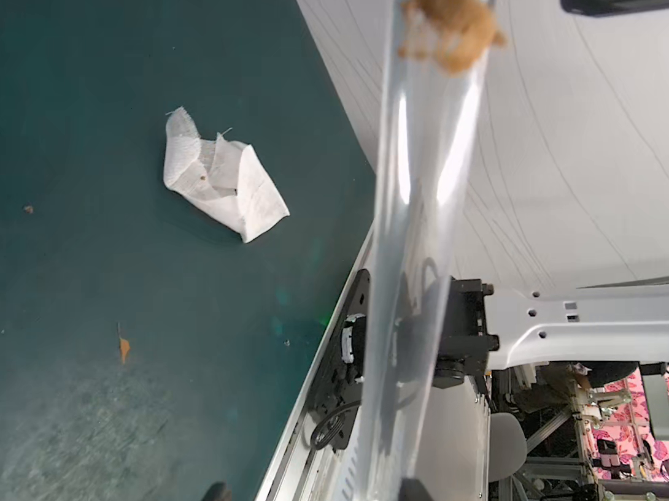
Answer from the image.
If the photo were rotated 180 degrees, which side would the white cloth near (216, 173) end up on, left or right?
Right

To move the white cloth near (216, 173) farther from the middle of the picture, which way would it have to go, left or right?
Left

